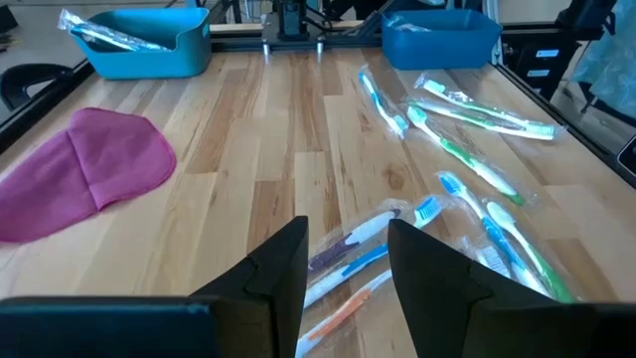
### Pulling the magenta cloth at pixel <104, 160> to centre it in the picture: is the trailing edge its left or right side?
Left.

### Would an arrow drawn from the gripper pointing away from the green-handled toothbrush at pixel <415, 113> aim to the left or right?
Left.

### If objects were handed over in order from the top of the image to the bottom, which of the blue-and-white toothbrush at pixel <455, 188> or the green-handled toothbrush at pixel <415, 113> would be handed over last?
The blue-and-white toothbrush.

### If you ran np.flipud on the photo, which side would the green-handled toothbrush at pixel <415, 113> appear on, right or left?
Right.

